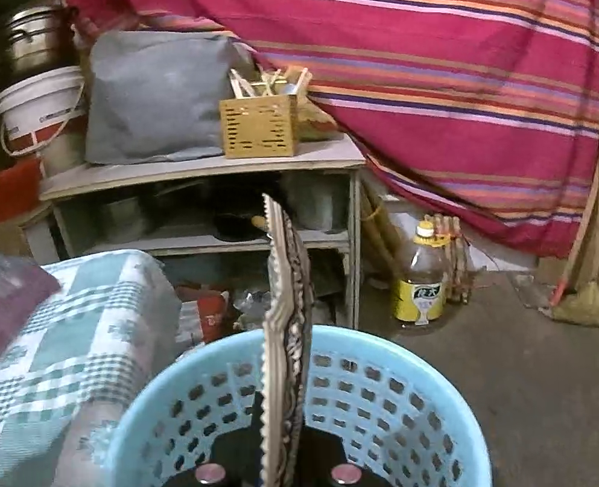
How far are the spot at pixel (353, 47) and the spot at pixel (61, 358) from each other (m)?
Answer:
That's roughly 1.013 metres.
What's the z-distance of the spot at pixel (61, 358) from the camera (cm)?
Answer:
It's 31.1 centimetres away.
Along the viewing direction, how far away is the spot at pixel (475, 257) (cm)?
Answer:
Looks like 133.6 centimetres.
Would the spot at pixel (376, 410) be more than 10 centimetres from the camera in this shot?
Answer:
Yes.
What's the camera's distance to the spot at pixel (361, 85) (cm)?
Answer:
Maybe 99.6 centimetres.
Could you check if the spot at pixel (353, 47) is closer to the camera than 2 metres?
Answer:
Yes.
